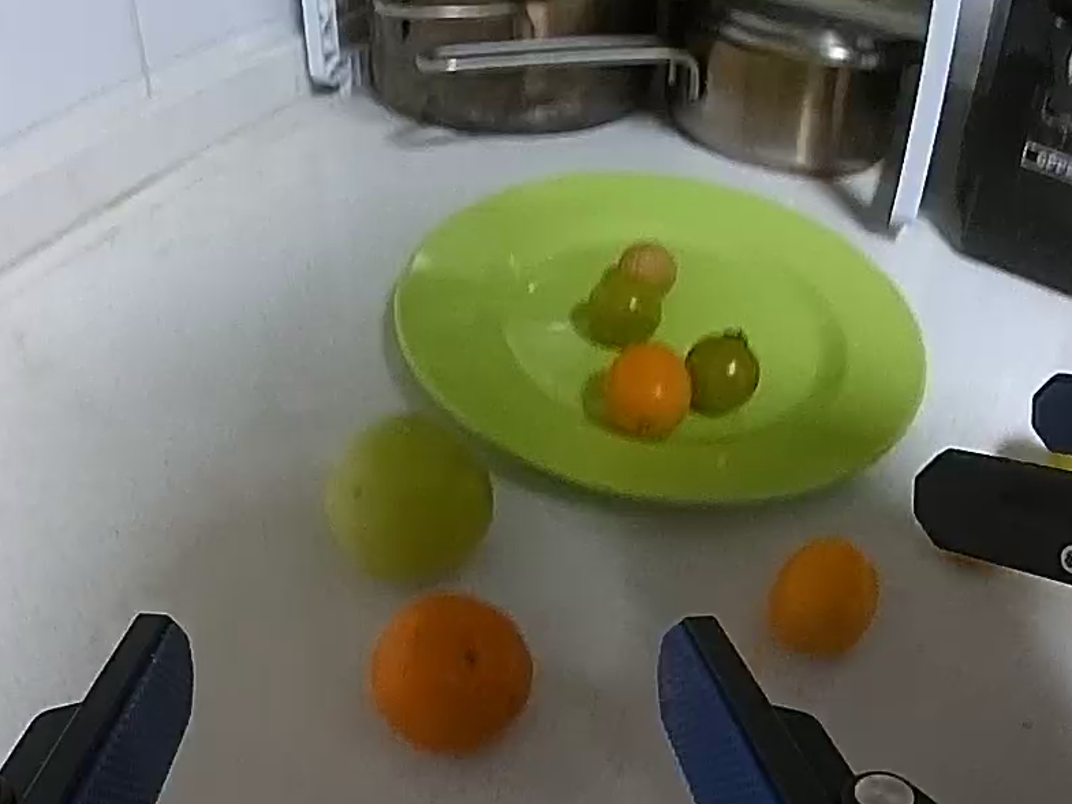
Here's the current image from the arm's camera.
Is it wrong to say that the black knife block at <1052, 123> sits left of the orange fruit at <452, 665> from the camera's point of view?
yes

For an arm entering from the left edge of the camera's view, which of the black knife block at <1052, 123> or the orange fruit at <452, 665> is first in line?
the orange fruit

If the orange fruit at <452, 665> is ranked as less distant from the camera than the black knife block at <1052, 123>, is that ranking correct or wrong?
correct

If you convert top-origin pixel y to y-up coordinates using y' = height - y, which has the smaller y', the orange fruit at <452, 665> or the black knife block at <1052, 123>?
the orange fruit

